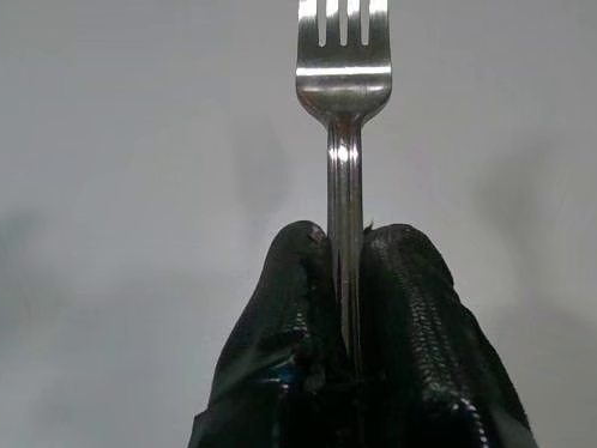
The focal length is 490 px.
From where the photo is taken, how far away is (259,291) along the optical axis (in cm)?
7.6

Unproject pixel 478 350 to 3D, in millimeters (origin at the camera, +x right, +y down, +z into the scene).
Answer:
(23, 16, 63)

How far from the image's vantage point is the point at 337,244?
0.092 m

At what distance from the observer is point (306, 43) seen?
0.114 meters

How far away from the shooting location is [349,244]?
0.091 m

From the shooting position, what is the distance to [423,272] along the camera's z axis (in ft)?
0.244

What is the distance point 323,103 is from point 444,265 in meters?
0.048

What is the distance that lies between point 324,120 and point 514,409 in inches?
2.82

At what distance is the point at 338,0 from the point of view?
0.395 ft

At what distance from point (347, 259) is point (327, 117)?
0.120 feet

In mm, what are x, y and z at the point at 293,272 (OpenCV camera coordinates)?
(-1, 8, 77)

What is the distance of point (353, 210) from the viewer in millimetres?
95

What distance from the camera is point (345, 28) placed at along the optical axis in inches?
4.65

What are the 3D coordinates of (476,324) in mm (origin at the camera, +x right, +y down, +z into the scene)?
(25, 14, 68)

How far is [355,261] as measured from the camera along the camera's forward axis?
0.089 meters

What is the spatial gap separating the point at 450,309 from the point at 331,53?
0.072 m
